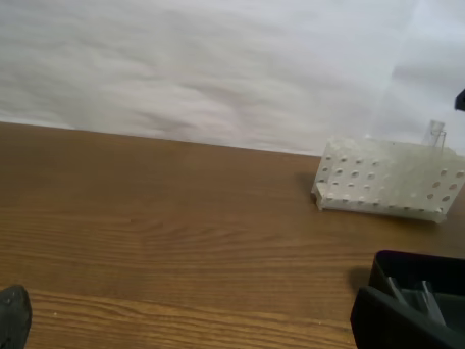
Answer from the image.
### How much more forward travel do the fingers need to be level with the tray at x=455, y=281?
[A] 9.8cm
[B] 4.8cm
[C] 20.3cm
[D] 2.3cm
C

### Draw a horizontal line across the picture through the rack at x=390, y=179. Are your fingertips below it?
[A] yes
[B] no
A

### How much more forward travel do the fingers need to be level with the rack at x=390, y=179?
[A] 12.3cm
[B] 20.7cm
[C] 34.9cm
C

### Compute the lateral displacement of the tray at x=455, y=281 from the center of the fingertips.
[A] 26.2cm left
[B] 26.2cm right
B

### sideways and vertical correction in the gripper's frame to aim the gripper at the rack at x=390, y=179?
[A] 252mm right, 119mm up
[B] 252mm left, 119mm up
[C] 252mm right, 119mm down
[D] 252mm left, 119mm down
C

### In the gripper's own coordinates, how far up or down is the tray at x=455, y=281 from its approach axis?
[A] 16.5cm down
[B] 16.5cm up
A

